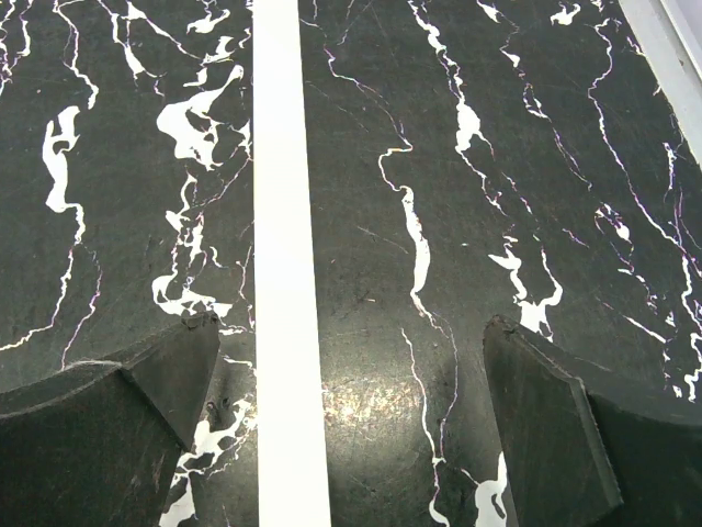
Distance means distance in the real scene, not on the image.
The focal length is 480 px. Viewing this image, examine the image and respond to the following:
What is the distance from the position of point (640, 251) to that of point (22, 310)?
9.73 inches

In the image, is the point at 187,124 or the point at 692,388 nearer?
the point at 692,388

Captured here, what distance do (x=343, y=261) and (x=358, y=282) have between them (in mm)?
10

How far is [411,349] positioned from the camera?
0.18 m

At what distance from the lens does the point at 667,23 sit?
0.906 feet

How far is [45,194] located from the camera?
0.19 meters

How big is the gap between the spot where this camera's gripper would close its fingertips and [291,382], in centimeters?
3.8

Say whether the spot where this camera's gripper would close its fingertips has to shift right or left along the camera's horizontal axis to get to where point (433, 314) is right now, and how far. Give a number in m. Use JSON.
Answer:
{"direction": "right", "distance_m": 0.034}

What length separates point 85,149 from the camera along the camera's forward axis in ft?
0.67

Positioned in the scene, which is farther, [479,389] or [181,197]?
[181,197]

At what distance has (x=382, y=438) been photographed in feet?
0.54

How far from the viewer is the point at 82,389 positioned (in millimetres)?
85

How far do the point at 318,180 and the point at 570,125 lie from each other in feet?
0.42

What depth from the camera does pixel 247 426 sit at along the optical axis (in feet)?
0.54

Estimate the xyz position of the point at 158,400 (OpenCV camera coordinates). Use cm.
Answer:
(-4.3, 3.1, 10.8)

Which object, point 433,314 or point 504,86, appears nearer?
point 433,314

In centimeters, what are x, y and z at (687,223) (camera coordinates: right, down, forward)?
(15.3, -1.8, 20.9)

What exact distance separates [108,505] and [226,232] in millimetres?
119

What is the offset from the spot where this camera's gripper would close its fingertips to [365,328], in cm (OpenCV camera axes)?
(0.7, 0.6, 3.1)

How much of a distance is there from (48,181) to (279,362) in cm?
12.1

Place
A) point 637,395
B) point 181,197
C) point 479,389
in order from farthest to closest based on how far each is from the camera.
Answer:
point 181,197 → point 479,389 → point 637,395

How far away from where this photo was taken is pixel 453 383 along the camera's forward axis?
0.17 meters

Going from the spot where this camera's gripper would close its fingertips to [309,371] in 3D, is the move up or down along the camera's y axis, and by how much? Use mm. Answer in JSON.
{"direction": "down", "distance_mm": 20}

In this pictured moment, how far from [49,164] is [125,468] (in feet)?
0.51

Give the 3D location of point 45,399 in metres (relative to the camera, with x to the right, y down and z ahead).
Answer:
(-0.051, 0.023, 0.080)

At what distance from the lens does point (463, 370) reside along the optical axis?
0.18m

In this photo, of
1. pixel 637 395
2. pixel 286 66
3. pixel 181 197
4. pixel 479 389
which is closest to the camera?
pixel 637 395
